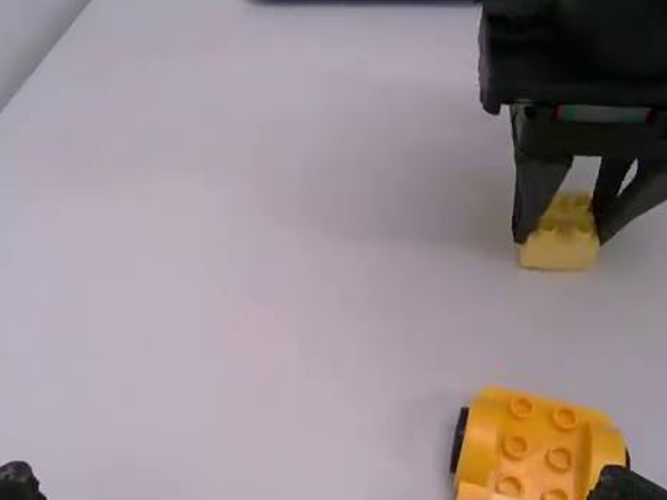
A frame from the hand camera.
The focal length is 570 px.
Between the small yellow block at (558, 248) and the surface at (558, 48), the distance is 97 millimetres.
Between the surface at (279, 129) and the surface at (13, 178), the distance is 180 millimetres.
Between the surface at (145, 307) and the surface at (263, 202), the distance is 91 millimetres.
Between the surface at (292, 389) and the surface at (297, 76), the distance is 236 millimetres.
In camera coordinates, the small yellow block at (558, 248) has a depth of 270 millimetres.
Between the surface at (279, 129) and the surface at (145, 307), the nearer to the camera turns out to be the surface at (145, 307).
